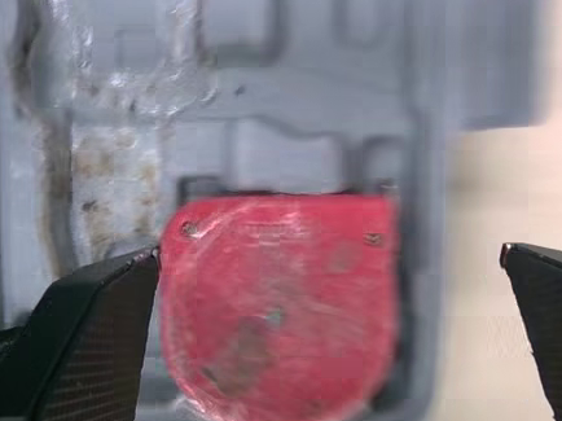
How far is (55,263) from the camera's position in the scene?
5.61 inches

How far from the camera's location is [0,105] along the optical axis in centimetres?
14.0

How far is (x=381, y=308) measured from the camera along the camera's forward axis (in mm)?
128

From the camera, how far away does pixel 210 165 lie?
141 millimetres

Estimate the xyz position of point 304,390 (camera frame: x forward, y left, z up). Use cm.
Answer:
(12.8, -0.6, -4.6)

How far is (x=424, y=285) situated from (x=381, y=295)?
0.045ft

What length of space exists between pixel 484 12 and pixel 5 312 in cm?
14.7

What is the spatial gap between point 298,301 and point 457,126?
6.0 cm

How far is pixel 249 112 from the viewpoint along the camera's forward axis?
140 millimetres

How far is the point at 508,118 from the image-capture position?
118 mm

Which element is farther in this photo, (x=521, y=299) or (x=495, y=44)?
(x=495, y=44)

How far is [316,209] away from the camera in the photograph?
12.9cm

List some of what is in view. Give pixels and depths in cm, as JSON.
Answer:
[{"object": "tape measure", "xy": [280, 330], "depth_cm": 12.9}]

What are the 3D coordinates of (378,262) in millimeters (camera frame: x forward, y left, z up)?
(128, -25, -13)

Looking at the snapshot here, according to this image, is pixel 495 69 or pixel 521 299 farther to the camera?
pixel 495 69

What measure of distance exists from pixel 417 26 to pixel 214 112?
5.8 centimetres

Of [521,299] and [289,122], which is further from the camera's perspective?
[289,122]

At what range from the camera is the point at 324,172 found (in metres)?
0.137
